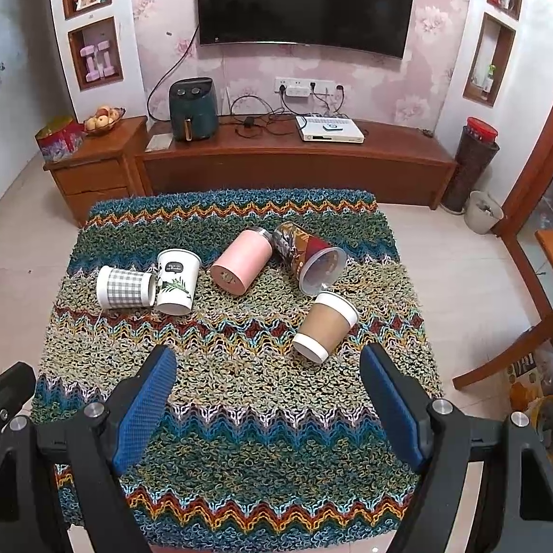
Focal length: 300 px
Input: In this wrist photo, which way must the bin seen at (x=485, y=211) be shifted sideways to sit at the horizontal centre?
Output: Left.
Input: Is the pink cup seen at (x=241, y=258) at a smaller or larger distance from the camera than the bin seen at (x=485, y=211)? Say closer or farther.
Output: Closer.
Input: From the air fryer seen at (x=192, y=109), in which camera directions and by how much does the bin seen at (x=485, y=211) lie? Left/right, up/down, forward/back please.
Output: Right 1.667m, down 0.392m, forward 0.227m.
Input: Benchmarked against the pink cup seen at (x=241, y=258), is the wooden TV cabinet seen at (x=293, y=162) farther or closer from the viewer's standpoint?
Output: Farther.
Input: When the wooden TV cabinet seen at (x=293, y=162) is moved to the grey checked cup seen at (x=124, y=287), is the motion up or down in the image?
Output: Down.
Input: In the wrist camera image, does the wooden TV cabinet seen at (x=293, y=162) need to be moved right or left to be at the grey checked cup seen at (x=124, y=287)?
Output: Left.
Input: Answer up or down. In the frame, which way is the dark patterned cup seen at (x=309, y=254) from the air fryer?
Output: Down.
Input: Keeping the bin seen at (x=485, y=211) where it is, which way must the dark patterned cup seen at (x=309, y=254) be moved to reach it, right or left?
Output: Right.
